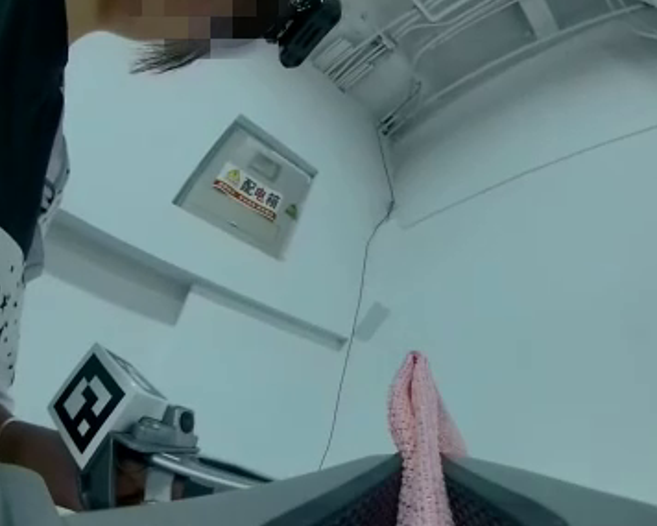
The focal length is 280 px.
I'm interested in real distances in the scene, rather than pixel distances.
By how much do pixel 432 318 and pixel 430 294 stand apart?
118 millimetres

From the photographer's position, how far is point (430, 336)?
0.980 metres

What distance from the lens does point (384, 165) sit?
186.7 cm

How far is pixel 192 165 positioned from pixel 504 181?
4.151ft

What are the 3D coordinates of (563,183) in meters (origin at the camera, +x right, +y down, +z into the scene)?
(0.842, -0.346, 0.801)

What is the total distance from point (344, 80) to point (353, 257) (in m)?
1.277

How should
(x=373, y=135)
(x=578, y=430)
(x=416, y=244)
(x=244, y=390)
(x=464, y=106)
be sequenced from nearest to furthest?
1. (x=578, y=430)
2. (x=244, y=390)
3. (x=416, y=244)
4. (x=464, y=106)
5. (x=373, y=135)

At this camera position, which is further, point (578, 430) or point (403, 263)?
point (403, 263)

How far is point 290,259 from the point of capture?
3.983 ft

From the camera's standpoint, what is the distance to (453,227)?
1.179 metres

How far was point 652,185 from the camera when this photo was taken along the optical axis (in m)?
0.506

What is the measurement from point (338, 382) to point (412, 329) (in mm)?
410

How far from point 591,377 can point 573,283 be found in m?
0.299

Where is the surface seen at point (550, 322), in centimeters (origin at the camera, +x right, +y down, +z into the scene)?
(63.8, 15.4, 62.2)

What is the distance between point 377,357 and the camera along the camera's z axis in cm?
117.0

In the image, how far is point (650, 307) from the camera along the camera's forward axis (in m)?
0.394

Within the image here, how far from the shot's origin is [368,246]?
1.485m

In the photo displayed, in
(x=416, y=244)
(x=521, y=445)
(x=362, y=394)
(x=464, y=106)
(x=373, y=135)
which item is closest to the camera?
(x=521, y=445)

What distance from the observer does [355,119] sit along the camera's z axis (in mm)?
1859

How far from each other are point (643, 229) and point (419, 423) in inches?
38.14

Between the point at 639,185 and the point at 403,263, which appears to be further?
the point at 403,263

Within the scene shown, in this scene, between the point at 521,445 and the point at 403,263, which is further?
the point at 403,263

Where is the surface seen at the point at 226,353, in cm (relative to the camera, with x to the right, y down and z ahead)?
(-37.5, 30.6, 98.0)
